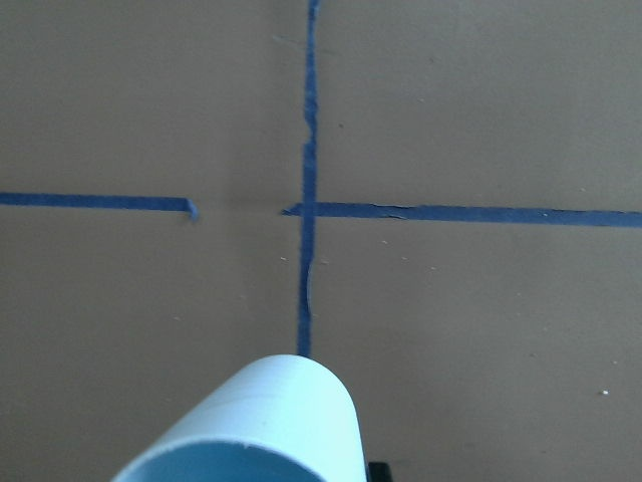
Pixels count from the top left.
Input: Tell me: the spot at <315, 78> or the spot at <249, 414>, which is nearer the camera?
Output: the spot at <249, 414>
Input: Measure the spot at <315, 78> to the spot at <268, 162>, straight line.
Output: roughly 7 cm
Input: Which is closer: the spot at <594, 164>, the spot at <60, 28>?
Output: the spot at <594, 164>
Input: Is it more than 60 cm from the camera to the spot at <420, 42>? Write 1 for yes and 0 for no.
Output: 0
